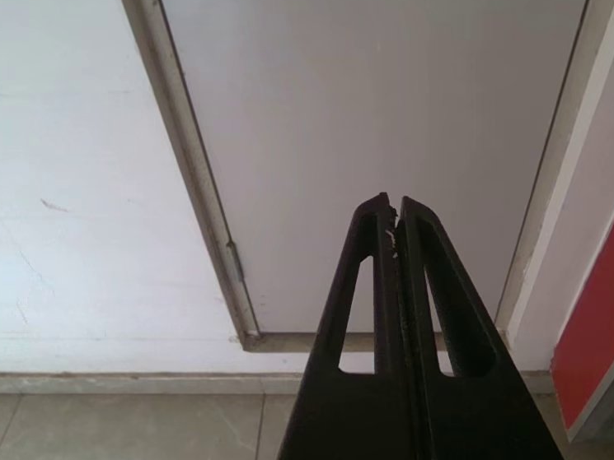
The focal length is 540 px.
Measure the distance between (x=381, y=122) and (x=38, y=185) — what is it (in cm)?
53.3

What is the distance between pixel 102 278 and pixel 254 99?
0.487m

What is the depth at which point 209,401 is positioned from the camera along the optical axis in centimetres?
128.9

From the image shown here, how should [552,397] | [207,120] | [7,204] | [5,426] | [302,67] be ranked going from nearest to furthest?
1. [302,67]
2. [207,120]
3. [7,204]
4. [552,397]
5. [5,426]

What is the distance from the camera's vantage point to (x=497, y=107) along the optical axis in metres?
0.730

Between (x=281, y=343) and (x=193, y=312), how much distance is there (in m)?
0.209

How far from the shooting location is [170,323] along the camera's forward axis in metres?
1.121

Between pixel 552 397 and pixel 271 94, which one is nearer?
pixel 271 94

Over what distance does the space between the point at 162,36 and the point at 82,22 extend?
0.093 meters

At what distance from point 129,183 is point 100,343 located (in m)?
0.507

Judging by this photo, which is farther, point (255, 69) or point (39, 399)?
point (39, 399)

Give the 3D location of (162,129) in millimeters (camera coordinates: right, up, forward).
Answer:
(-198, 140, 761)

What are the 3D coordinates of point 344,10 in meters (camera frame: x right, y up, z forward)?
(0.046, 0.267, 0.650)

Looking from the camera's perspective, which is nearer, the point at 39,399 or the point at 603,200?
the point at 603,200

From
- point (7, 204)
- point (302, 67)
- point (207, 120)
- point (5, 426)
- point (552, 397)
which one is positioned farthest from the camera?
point (5, 426)

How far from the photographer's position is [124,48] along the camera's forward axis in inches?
26.59

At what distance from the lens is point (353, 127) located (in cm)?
77.1

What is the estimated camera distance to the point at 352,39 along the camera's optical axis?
0.677 m

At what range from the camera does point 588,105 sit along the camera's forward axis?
69.7cm

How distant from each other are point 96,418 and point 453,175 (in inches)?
39.87

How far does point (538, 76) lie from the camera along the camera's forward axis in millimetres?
692

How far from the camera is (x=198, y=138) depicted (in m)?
0.808

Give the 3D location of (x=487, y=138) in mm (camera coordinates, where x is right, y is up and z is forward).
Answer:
(264, 134, 767)
